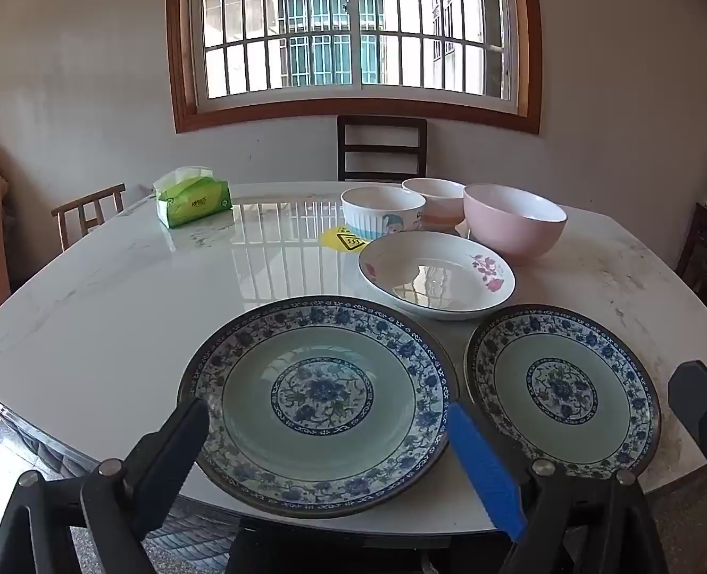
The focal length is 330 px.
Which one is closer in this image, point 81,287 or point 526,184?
point 81,287

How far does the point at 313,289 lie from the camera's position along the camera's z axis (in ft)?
1.17

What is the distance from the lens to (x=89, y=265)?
42.8cm

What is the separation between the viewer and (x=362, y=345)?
28.0 centimetres

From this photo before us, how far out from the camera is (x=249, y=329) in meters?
0.28

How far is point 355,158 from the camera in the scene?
123.2cm

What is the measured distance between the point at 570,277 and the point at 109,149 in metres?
1.80

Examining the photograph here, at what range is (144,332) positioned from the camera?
0.950 ft

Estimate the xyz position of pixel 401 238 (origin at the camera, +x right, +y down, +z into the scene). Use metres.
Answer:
(0.063, -0.062, 0.415)

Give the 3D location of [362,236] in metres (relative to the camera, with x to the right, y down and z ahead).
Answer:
(0.012, -0.068, 0.432)

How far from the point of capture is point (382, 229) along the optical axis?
0.42 meters

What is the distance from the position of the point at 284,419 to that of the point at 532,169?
4.698 ft

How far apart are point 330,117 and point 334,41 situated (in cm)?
42.6

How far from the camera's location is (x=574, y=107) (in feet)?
3.38

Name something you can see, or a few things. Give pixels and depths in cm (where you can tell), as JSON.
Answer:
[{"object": "orange band", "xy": [435, 201]}, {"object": "yellow sticker", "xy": [343, 241], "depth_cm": 46.7}, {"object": "green tissue pack", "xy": [192, 197], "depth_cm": 53.6}, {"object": "barred window", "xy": [359, 28]}, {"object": "dark wooden chair", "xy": [382, 149], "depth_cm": 118.5}, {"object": "blue-and-white patterned plate", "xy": [318, 406], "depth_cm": 22.8}]

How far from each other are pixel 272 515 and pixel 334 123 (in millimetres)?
1270

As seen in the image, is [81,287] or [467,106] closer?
[81,287]
